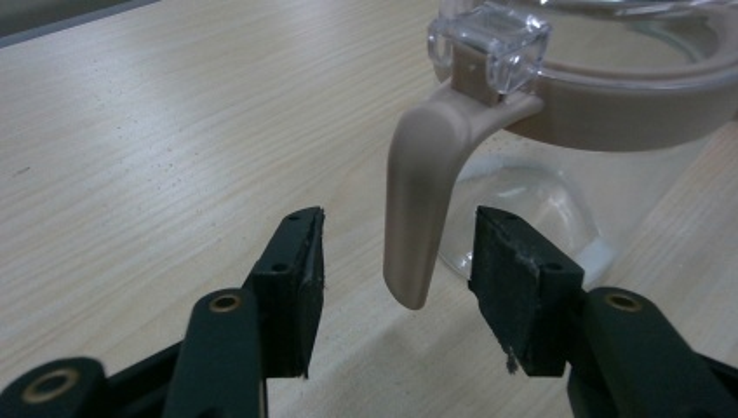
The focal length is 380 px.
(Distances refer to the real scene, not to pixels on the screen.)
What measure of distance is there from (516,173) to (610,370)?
15.0 cm

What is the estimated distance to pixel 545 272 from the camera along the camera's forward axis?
70 millimetres

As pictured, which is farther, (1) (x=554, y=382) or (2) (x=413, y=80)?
(2) (x=413, y=80)

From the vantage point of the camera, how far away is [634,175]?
0.186 metres

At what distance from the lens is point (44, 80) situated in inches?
11.11

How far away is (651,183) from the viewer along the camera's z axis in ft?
0.596

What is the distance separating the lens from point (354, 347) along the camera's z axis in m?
0.140

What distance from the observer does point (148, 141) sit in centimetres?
22.7

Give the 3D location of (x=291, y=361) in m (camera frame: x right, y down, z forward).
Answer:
(-0.016, 0.031, 0.077)

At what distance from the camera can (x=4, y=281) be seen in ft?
0.551

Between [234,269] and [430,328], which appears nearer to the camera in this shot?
[430,328]

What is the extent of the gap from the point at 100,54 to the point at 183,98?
11.7 cm

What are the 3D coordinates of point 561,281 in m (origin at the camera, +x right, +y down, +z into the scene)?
(0.036, 0.013, 0.070)

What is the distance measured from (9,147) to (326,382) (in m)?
0.250

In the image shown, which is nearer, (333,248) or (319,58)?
(333,248)

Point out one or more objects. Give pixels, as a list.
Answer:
- beige handle [422, 197]

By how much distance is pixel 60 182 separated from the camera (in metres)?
0.208

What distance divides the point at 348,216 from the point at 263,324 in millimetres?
108
